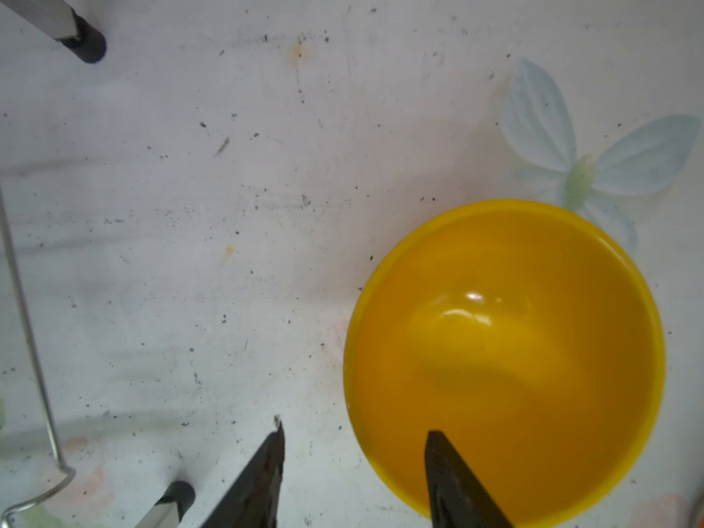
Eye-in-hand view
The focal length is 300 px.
- the yellow bowl located at 504,360 camera distance: 15 centimetres
- point 433,201 depth (from camera): 16 centimetres
- 3D distance between the yellow bowl located at 504,360 and point 259,285: 13 centimetres
- point 125,184 ↔ point 433,201 distance: 16 centimetres
